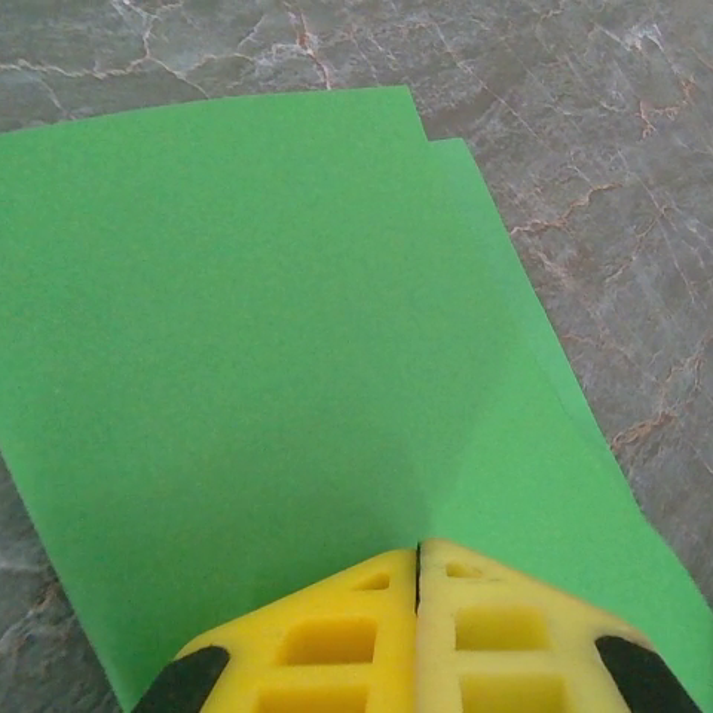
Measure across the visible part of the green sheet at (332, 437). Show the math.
Physical span ≈ 10.0 cm
Opposite edges: (58, 571), (550, 331)
Apparent span = sqrt((550 - 58)^2 + (571 - 331)^2) = 547 px
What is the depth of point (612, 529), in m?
0.124
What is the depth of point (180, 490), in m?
0.085
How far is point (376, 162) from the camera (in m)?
0.120
